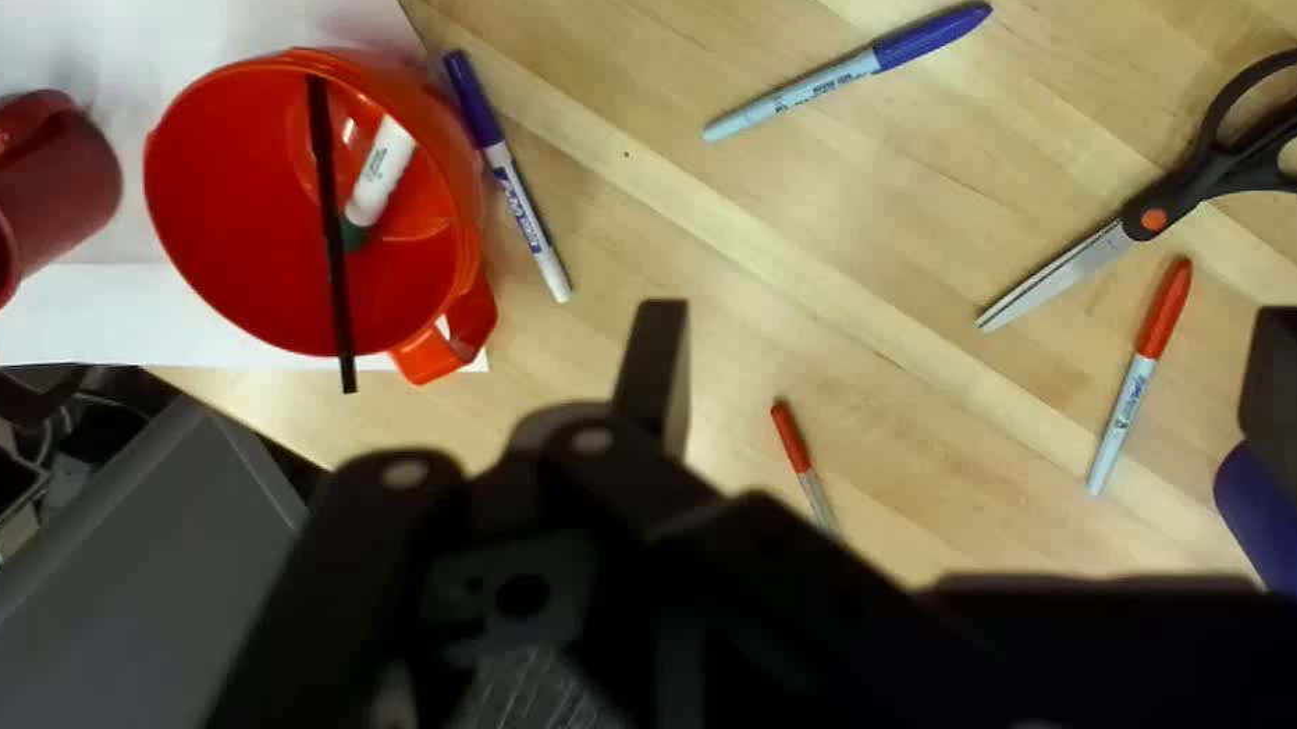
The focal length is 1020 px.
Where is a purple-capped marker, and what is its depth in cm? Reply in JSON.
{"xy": [505, 173], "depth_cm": 49.4}
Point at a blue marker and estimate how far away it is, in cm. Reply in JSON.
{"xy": [855, 68], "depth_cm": 45.3}
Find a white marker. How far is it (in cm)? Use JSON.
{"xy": [380, 170], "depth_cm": 44.5}
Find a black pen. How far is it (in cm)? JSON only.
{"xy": [330, 230], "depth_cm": 46.2}
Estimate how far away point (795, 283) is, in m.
0.52
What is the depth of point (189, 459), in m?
1.42
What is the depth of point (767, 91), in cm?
47.3
